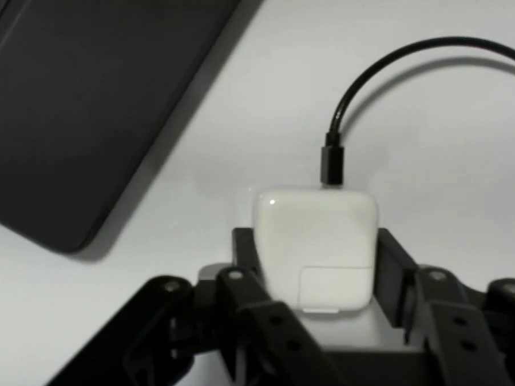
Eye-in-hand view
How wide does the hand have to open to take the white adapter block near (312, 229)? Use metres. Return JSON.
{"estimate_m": 0.042}

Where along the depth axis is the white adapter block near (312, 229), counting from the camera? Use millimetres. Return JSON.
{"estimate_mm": 146}

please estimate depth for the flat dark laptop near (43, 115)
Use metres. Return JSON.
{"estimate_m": 0.154}

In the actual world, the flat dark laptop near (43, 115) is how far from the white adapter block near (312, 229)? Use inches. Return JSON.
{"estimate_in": 4.2}

